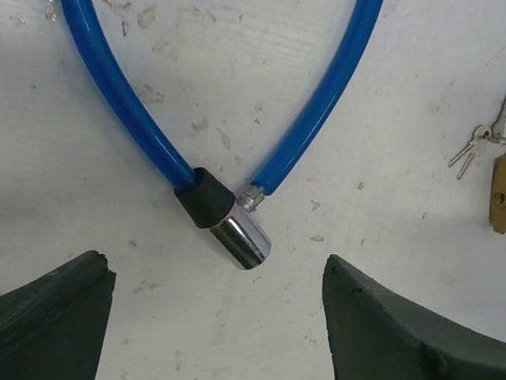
Prompt: How far should the hand move laterally to line up with the key near x=480, y=138?
Response: 19.4 cm to the right

Prompt: Along the tool's pointing axis, how far past the tip is the key near x=480, y=138?
Response: 17.8 cm

